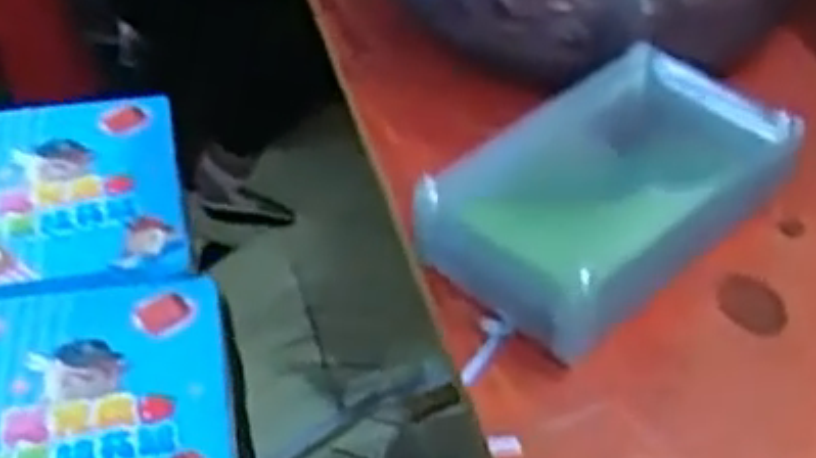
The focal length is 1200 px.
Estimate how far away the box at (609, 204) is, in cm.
46.9
